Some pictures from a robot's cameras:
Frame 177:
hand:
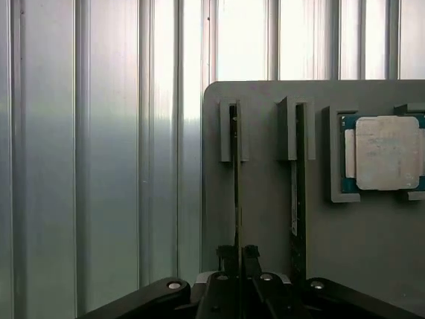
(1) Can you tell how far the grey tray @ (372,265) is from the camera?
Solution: 7.1 inches
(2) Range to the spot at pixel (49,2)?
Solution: 7.4 inches
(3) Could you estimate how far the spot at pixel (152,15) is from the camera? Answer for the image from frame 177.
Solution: 7.4 inches
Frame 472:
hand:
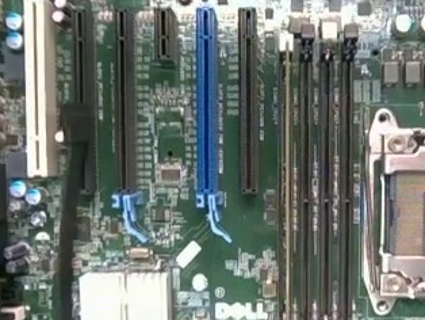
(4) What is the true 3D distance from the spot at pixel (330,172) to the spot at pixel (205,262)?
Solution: 3.1 inches
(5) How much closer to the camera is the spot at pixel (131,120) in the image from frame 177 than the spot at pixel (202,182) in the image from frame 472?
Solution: 3.0 inches
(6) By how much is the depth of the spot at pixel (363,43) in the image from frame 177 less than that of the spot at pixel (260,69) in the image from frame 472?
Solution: 3.1 inches
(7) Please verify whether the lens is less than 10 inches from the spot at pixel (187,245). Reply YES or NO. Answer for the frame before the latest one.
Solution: YES
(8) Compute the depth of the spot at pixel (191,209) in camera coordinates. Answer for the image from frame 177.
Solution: 7.3 inches
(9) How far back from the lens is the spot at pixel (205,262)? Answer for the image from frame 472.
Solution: 10.7 inches
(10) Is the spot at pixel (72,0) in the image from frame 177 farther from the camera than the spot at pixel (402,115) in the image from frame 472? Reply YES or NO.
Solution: NO
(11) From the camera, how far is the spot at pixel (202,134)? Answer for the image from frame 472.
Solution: 10.4 inches
